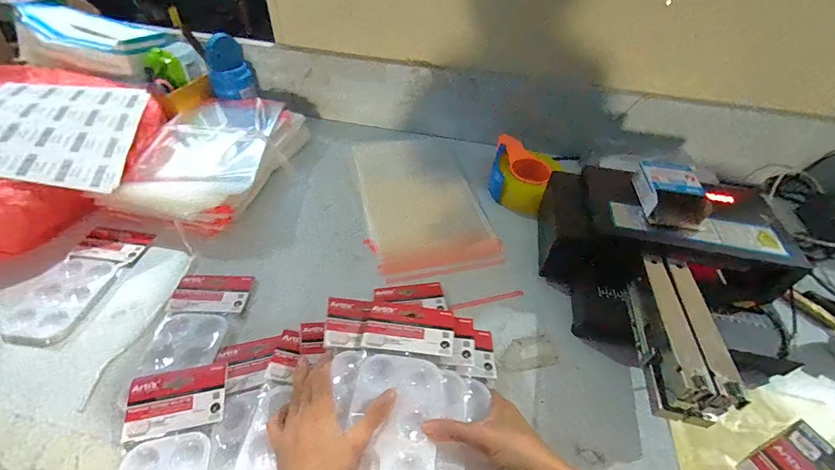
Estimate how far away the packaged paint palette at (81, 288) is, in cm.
51.0
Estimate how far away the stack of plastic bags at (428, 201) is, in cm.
69.4
